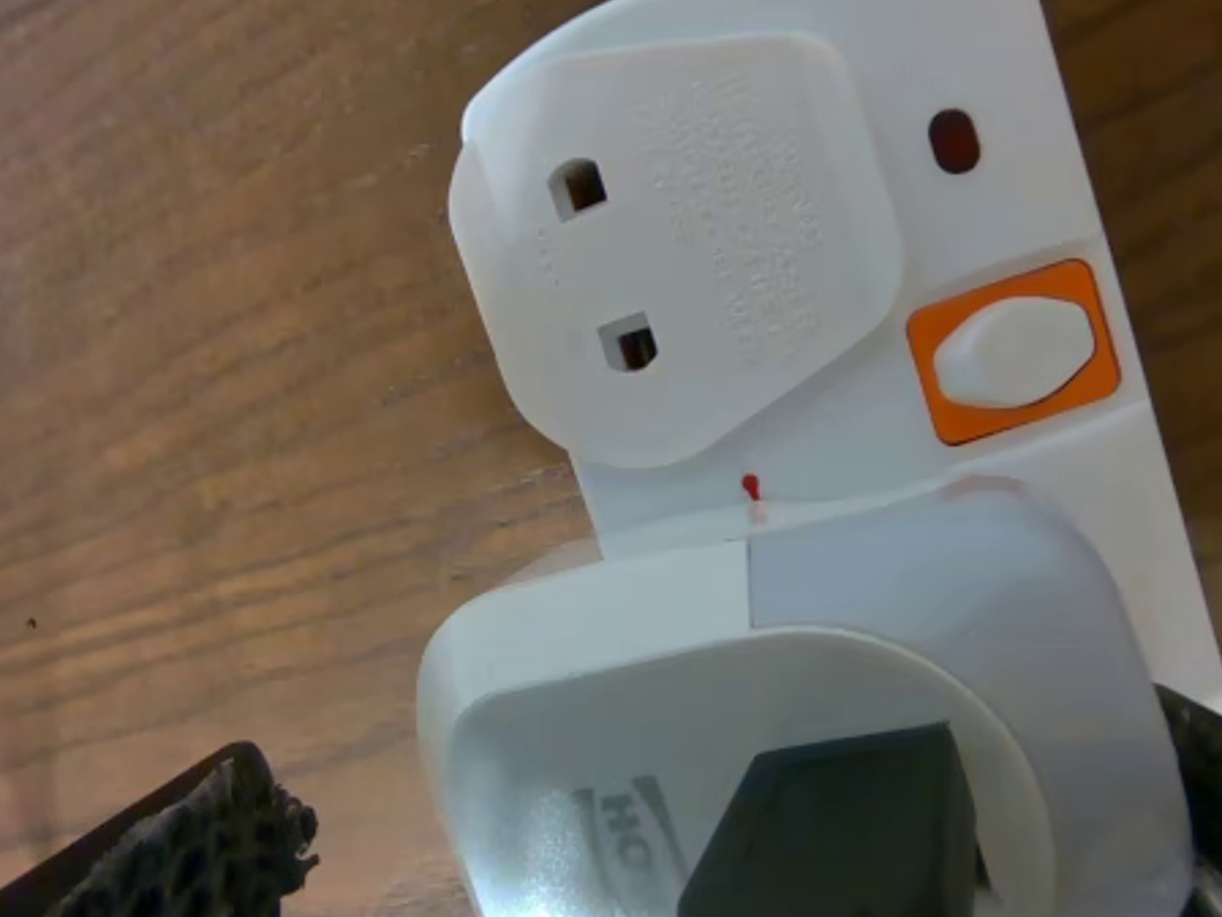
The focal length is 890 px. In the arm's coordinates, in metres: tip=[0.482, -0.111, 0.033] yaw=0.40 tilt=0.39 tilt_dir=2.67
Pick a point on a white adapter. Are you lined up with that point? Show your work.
White adapter: at (774, 216)
Where the gripper would land: (658, 793)
Offset right in the image ~ 0.010 m
Offset up in the image ~ 0.061 m
Image right, in the arm's axes = (cos(yaw), sin(yaw)) = (cos(0.40), sin(0.40)) = (0.921, 0.389)
Image up, in the arm's axes = (-sin(yaw), cos(yaw)) = (-0.389, 0.921)
Move = offset right * image right + offset up * image up = 0.010 * (0.921, 0.389) + 0.061 * (-0.389, 0.921) = (-0.015, 0.060) m
Target = tip + move = (0.482, -0.111) + (-0.015, 0.060) = (0.467, -0.051) m
Distance to move = sqrt((-0.015)**2 + 0.060**2) = 0.062 m
Lined up (within 0.02 m)? 0.062 >= 0.02, so no
